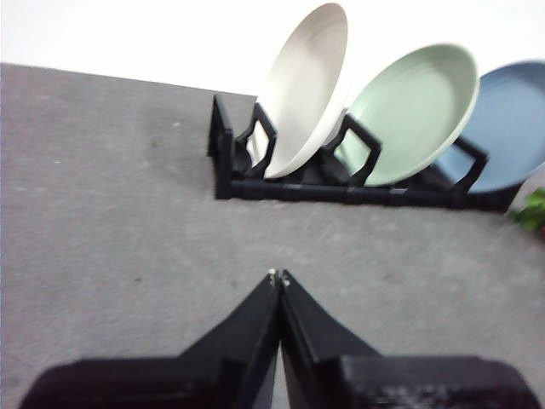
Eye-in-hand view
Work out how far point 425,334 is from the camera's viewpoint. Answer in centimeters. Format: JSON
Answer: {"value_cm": 30.8}
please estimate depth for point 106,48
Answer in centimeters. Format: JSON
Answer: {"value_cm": 65.7}
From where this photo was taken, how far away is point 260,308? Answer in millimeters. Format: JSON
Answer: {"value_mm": 101}
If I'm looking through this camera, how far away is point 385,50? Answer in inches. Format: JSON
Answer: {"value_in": 30.6}
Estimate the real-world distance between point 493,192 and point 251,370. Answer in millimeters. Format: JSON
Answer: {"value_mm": 517}
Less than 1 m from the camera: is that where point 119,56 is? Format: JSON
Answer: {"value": true}
